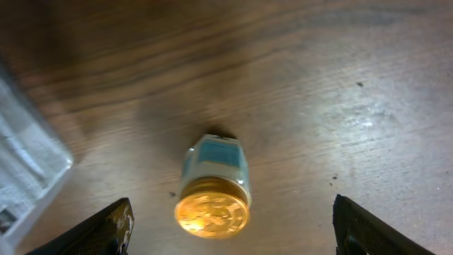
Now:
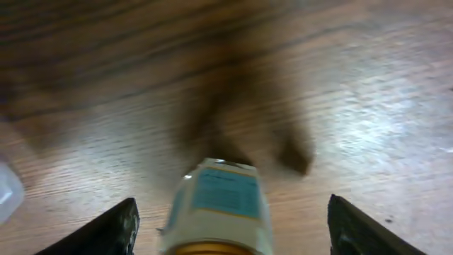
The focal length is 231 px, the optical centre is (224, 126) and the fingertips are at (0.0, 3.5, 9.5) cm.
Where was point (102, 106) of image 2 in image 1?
[135, 101]
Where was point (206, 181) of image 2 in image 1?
[206, 147]
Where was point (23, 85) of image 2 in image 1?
[84, 87]
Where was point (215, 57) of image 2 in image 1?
[211, 66]
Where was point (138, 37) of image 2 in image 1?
[162, 55]
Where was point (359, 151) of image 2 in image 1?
[307, 126]
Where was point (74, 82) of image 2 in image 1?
[118, 85]
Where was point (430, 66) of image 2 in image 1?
[341, 71]
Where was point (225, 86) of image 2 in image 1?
[217, 85]
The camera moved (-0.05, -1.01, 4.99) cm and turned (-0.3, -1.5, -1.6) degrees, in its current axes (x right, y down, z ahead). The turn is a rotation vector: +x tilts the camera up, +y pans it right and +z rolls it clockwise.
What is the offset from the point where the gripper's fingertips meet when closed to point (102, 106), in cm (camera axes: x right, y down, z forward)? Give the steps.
Match in image 1: (135, 101)
Lens distortion: small
With the camera's turn undone = (135, 101) rotated by (0.3, 1.5, 1.6) degrees = (143, 98)
Disparity in x = 143 - 102 = 41 px
Pixels from centre = 143 - 224 = -81 px
Depth = (focal length * move right - pixels from centre * move ahead) / disparity = (231 * (-0.05) - (-81) * 4.99) / 41 = (-11.55 - (-404.19)) / 41 = 392.64 / 41 = 9.6 cm
Right of the camera = (x - centre x) * depth / focal length = (102 - 224) * 9.6 / 231 = -5.1 cm
Down from the camera = (y - centre y) * depth / focal length = (106 - 126) * 9.6 / 231 = -0.8 cm
From the fingertips = (right, down, depth) - fingertips = (-5.1, -0.8, 9.6) - (0.0, 3.5, 9.5) = (-5.1, -4.3, 0.1) cm
Between the fingers? no
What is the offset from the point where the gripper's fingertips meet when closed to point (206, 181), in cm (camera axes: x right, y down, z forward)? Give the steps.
Match in image 1: (206, 147)
Lens distortion: small
With the camera's turn undone = (206, 147) rotated by (0.3, 1.5, 1.6) degrees = (212, 145)
Disparity in y = 145 - 181 = -36 px
Pixels from centre = 145 - 126 = 19 px
Depth = (focal length * move down - pixels from centre * move ahead) / disparity = (231 * (-1.01) - 19 * 4.99) / (-36) = (-233.31 - 94.81) / (-36) = -328.12 / (-36) = 9.1 cm
Right of the camera = (x - centre x) * depth / focal length = (206 - 224) * 9.1 / 231 = -0.7 cm
Down from the camera = (y - centre y) * depth / focal length = (181 - 126) * 9.1 / 231 = 2.2 cm
From the fingertips = (right, down, depth) - fingertips = (-0.7, 2.2, 9.1) - (0.0, 3.5, 9.5) = (-0.7, -1.3, -0.4) cm
Between the fingers? maybe
